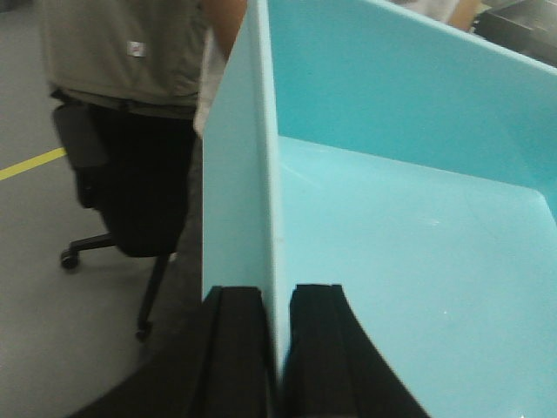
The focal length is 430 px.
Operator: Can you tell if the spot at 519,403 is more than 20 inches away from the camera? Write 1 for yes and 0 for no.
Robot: 0
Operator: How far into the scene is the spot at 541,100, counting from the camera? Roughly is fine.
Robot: Around 25 centimetres.
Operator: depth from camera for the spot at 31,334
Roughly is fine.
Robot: It's roughly 119 centimetres from the lens.
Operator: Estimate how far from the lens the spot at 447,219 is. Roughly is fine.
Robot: It's roughly 28 centimetres from the lens.
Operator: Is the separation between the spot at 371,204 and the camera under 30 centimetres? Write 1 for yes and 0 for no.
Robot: 1
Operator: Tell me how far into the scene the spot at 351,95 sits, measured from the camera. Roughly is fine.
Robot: Roughly 23 centimetres.
